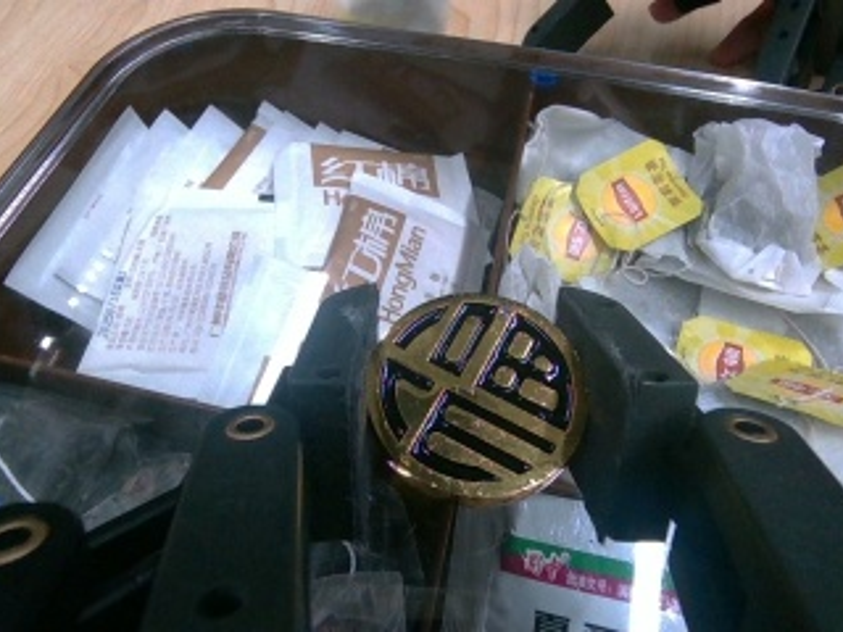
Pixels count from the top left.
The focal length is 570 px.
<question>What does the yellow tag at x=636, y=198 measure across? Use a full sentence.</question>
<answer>Measured across, the yellow tag at x=636, y=198 comes to 3.0 cm.</answer>
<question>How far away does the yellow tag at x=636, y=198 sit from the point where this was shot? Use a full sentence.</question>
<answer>The yellow tag at x=636, y=198 has a depth from the camera of 16.8 cm.</answer>
